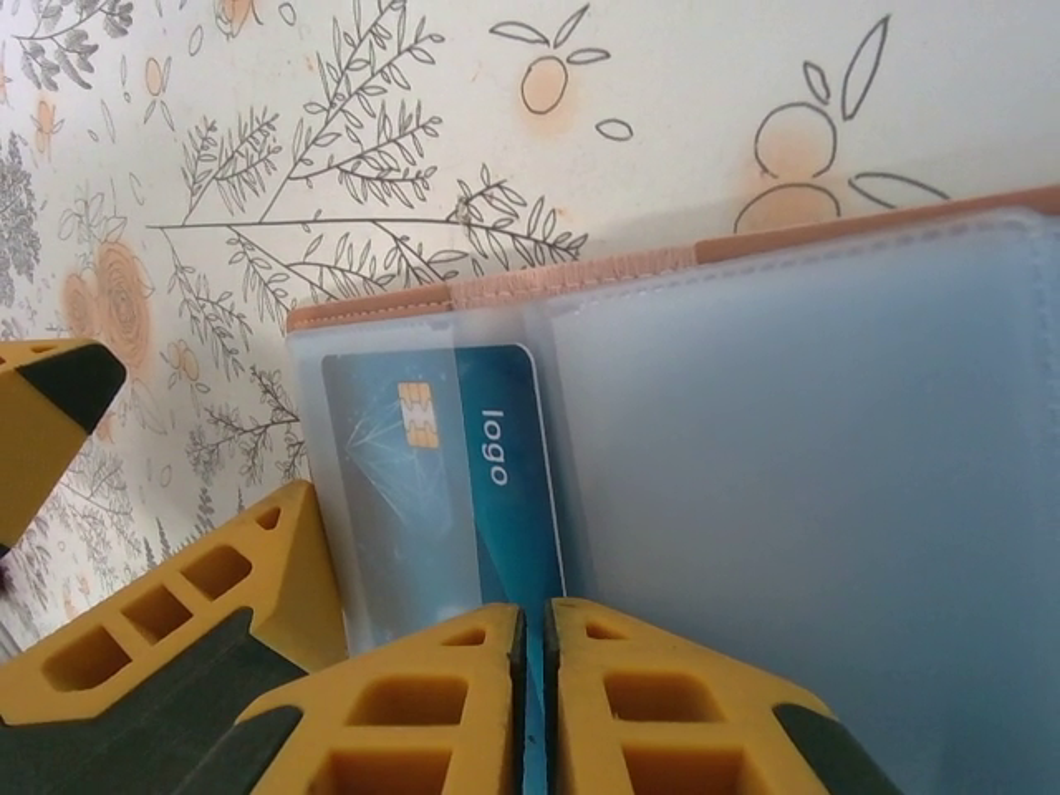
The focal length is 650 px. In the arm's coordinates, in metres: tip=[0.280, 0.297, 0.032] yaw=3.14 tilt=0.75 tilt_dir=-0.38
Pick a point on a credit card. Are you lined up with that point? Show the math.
Credit card: at (444, 472)
Spot straight below the gripper: (607, 587)
Error right in the picture: about -0.023 m
Error up in the picture: about 0.019 m
Picture right, in the arm's axes = (cos(yaw), sin(yaw)) = (cos(3.14), sin(3.14)) = (-1.000, 0.002)
Picture up, in the arm's axes = (-sin(yaw), cos(yaw)) = (-0.002, -1.000)
Move = error right * picture right + error up * picture up = -0.023 * (-1.000, 0.002) + 0.019 * (-0.002, -1.000) = (0.023, -0.019) m
Target = tip + move = (0.280, 0.297) + (0.023, -0.019) = (0.303, 0.278) m
Length of the move = sqrt(0.023^2 + (-0.019)^2) = 0.030 m
Lined up (within 0.02 m)? 0.030 >= 0.02, so no
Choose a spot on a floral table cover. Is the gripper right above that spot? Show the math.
Floral table cover: at (414, 133)
Spot straight below the gripper: (607, 587)
Error right in the picture: about -0.041 m
Error up in the picture: about 0.075 m
Picture right, in the arm's axes = (cos(yaw), sin(yaw)) = (cos(3.14), sin(3.14)) = (-1.000, 0.002)
Picture up, in the arm's axes = (-sin(yaw), cos(yaw)) = (-0.002, -1.000)
Move = error right * picture right + error up * picture up = -0.041 * (-1.000, 0.002) + 0.075 * (-0.002, -1.000) = (0.041, -0.075) m
Target = tip + move = (0.280, 0.297) + (0.041, -0.075) = (0.321, 0.222) m
Length of the move = sqrt(0.041^2 + (-0.075)^2) = 0.085 m
Lined up (within 0.02 m)? 0.085 >= 0.02, so no
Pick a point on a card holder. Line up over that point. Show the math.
Card holder: at (797, 497)
Spot straight below the gripper: (607, 587)
Error right in the picture: about 0.032 m
Error up in the picture: about 0.026 m
Picture right, in the arm's axes = (cos(yaw), sin(yaw)) = (cos(3.14), sin(3.14)) = (-1.000, 0.002)
Picture up, in the arm's axes = (-sin(yaw), cos(yaw)) = (-0.002, -1.000)
Move = error right * picture right + error up * picture up = 0.032 * (-1.000, 0.002) + 0.026 * (-0.002, -1.000) = (-0.032, -0.026) m
Target = tip + move = (0.280, 0.297) + (-0.032, -0.026) = (0.248, 0.271) m
Length of the move = sqrt((-0.032)^2 + (-0.026)^2) = 0.041 m
Lined up before moving (within 0.02 m)? 0.041 >= 0.02, so no
